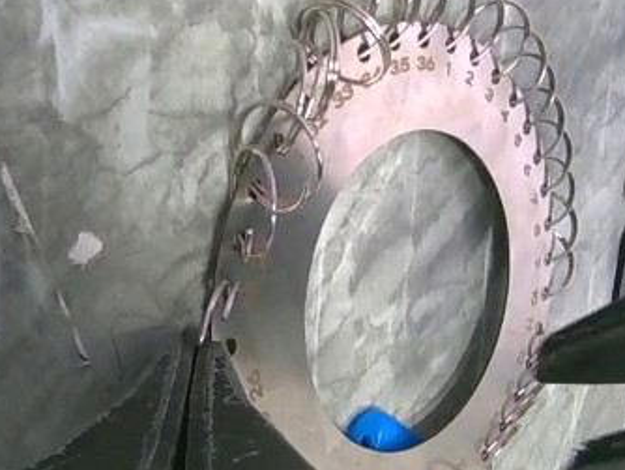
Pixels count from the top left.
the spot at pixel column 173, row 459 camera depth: 8.5 cm
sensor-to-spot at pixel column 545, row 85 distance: 24.6 cm
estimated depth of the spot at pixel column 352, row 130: 17.8 cm
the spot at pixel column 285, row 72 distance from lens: 16.3 cm
